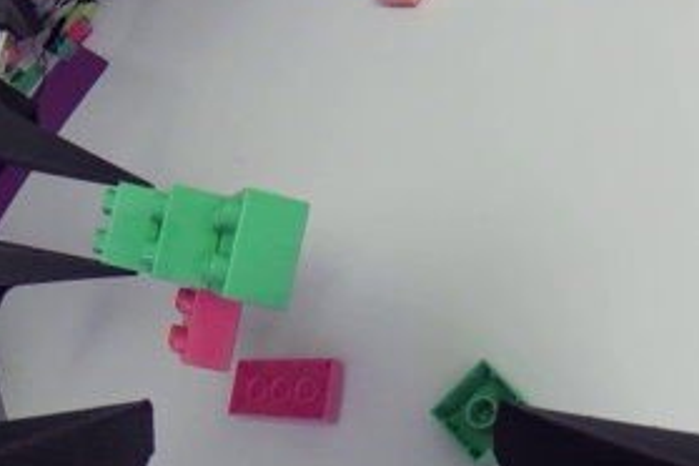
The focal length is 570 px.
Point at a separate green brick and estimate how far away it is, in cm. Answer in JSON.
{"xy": [467, 409], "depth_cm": 22.1}
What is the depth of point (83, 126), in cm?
62.2
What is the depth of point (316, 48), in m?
0.417
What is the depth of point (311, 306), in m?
0.314
